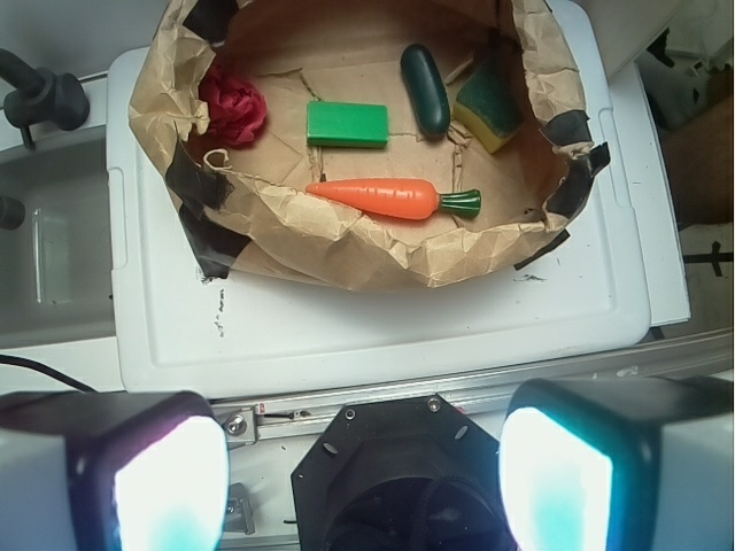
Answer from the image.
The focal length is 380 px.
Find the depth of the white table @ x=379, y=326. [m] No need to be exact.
Roughly 0.28m.

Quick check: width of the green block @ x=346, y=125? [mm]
Roughly 33mm.

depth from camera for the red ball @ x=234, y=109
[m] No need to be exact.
Roughly 0.27m from the viewpoint.

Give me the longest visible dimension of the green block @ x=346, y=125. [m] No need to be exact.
I'd put the green block @ x=346, y=125 at 0.06m.

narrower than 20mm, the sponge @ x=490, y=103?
no

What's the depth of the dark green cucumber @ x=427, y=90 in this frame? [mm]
It's 282mm away.

